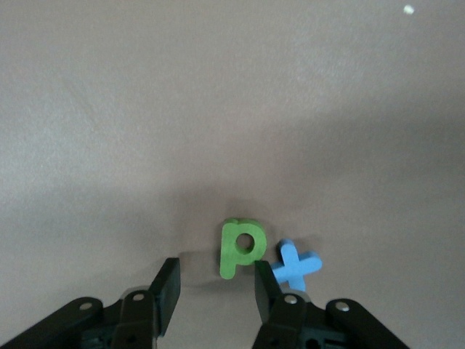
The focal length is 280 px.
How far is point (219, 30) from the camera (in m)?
0.14
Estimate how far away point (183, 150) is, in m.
0.15
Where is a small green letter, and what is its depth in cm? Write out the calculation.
Location: (235, 254)
Opposite edges: (221, 248), (265, 250)
Size in the image = √((265 − 221)² + (250 − 248)²) = 44 px
Real size ≈ 2.4 cm
Depth = focal length × real size / size in the image = 280 × 2.4 / 44 = 15.3 cm
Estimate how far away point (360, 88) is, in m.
0.15
